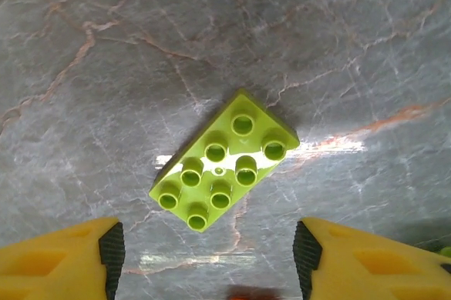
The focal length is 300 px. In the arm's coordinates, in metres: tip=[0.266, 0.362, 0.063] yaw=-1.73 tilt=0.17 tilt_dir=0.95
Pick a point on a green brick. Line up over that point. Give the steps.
Green brick: at (244, 142)
Going straight down, the gripper lands at: (221, 171)
Error right in the image ≈ 0.009 m
Error up in the image ≈ 0.014 m
Image right, in the arm's axes = (cos(yaw), sin(yaw)) = (cos(-1.73), sin(-1.73)) = (-0.159, -0.987)
Image up, in the arm's axes = (-sin(yaw), cos(yaw)) = (0.987, -0.159)
Move = error right × image right + error up × image up = 0.009 × (-0.159, -0.987) + 0.014 × (0.987, -0.159) = (0.012, -0.011) m
Goal = tip + move = (0.266, 0.362) + (0.012, -0.011) = (0.278, 0.351) m
Distance to move = √(0.012² + (-0.011)²) = 0.016 m
Lined up to begin with (within 0.02 m)? 0.016 < 0.02, so yes
